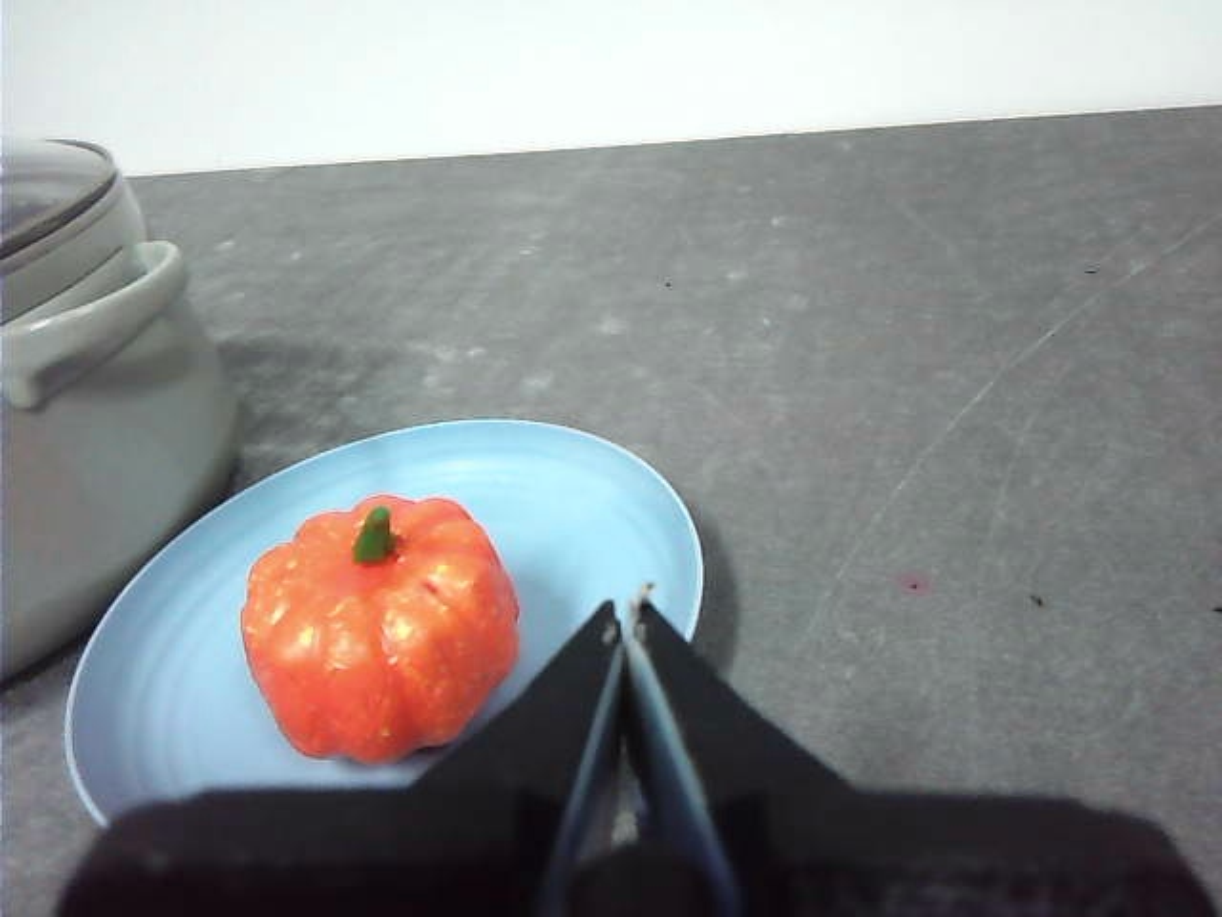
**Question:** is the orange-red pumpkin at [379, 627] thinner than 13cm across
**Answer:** yes

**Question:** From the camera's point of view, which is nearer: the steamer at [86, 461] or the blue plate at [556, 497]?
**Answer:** the steamer

